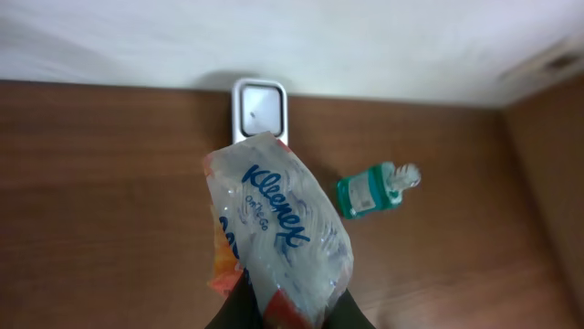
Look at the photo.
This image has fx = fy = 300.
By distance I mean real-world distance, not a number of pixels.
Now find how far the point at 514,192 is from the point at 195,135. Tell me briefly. Somewhere around 82.9 cm.
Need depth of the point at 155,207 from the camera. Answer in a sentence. It's 43.4 cm away.
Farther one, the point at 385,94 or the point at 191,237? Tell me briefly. Probably the point at 385,94.
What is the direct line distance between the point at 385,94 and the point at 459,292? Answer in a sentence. The distance is about 45.4 cm.
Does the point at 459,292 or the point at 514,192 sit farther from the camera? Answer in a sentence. The point at 514,192 lies farther out.
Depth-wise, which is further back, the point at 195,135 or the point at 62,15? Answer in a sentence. It would be the point at 195,135.
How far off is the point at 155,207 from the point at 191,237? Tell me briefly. ~6.7 cm
